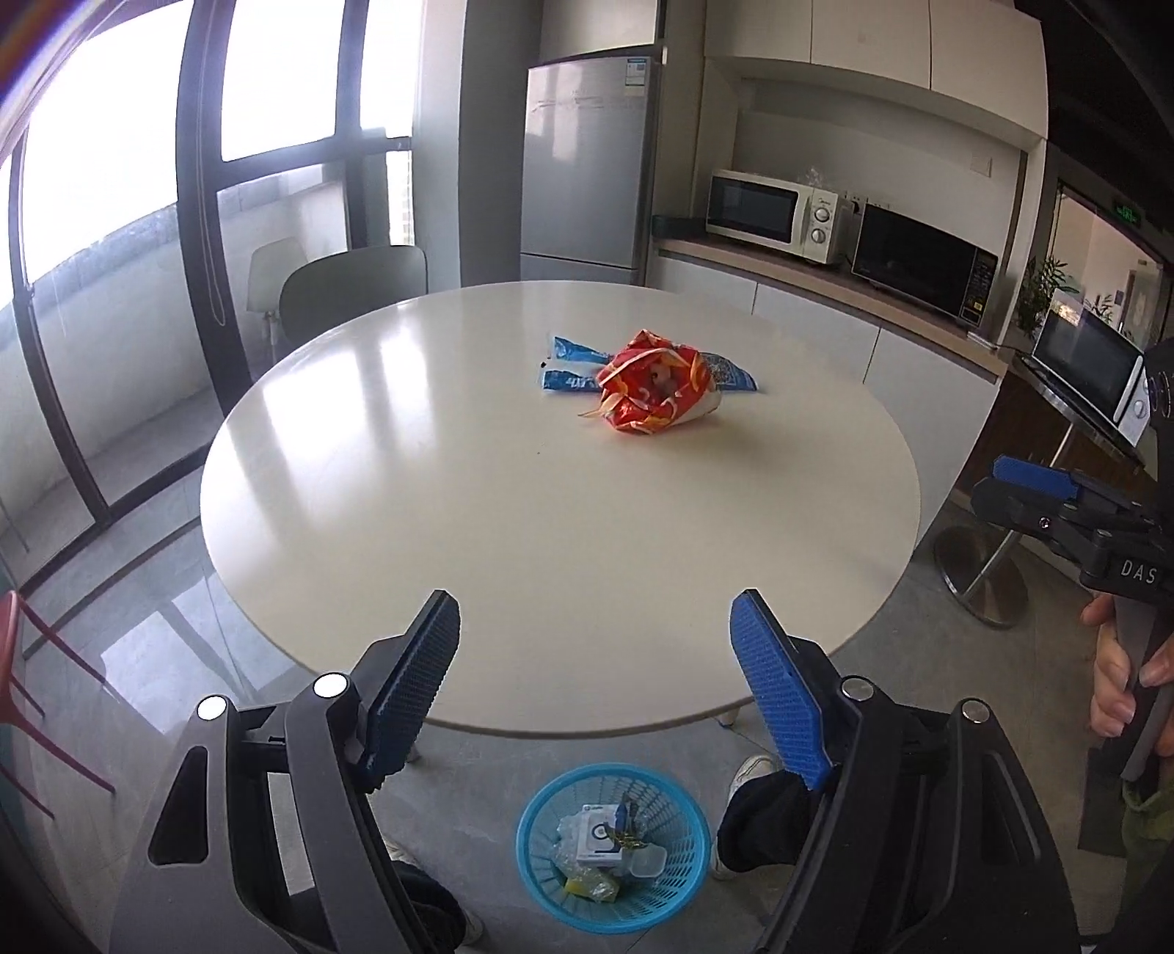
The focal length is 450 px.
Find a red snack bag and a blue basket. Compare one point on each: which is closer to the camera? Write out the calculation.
Red snack bag: at (658, 382), depth ≈ 33.4 cm
Blue basket: at (593, 789), depth ≈ 52.9 cm
Compare the depths: 33.4 < 52.9
Closer to the camera: red snack bag
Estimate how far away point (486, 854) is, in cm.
56.2
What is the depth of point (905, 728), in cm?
6.2
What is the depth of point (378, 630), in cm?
19.3
